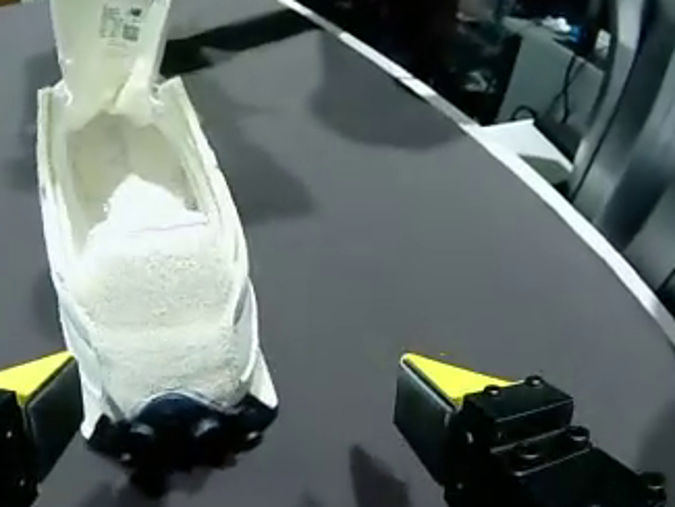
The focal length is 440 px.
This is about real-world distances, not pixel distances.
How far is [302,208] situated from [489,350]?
0.157 m

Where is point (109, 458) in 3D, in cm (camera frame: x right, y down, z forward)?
(-9.8, 9.7, 16.5)

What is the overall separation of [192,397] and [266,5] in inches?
27.89

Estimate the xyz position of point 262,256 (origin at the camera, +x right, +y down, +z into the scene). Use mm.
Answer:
(-46, 2, 268)

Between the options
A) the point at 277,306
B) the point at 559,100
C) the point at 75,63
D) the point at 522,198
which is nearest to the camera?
the point at 75,63

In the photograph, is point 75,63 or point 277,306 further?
point 277,306

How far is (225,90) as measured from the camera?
411 millimetres

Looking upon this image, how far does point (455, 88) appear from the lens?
2.186 meters

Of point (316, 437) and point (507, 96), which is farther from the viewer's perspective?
point (507, 96)

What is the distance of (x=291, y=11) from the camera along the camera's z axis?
64.9cm

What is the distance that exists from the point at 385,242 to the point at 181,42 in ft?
1.304

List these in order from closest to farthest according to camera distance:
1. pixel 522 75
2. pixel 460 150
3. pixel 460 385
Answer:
1. pixel 460 385
2. pixel 460 150
3. pixel 522 75

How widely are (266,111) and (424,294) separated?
0.233 m

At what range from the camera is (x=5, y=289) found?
0.208 m

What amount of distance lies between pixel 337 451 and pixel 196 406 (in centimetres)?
8.3

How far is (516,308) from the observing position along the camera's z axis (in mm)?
274

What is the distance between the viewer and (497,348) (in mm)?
249

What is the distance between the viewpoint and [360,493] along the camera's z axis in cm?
18.0

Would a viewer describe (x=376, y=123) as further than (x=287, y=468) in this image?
Yes

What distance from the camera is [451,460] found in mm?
85

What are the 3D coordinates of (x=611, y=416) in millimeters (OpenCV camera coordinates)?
(176, 105, 224)

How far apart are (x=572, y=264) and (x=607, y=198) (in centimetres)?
35.0

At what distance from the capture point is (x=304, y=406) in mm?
206
